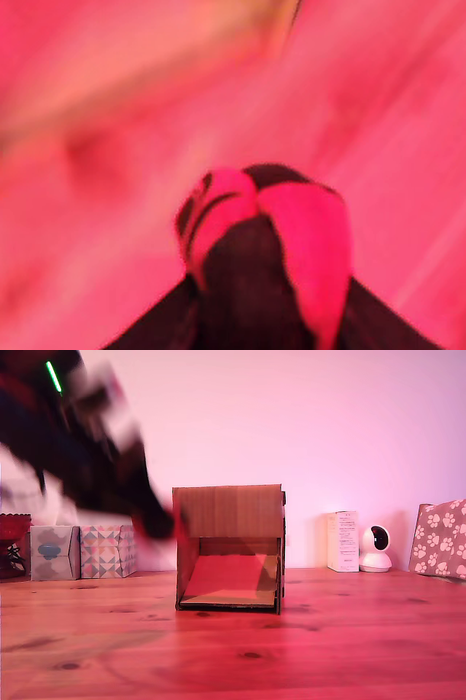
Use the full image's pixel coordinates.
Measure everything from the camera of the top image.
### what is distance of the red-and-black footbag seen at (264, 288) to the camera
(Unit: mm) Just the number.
92

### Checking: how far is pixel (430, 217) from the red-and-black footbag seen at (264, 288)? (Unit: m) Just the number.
0.210

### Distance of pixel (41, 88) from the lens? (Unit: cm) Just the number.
27.8

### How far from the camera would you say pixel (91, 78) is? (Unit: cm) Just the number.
28.6

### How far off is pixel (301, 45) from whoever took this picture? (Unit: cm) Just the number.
32.2

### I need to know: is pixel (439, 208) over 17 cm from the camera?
yes

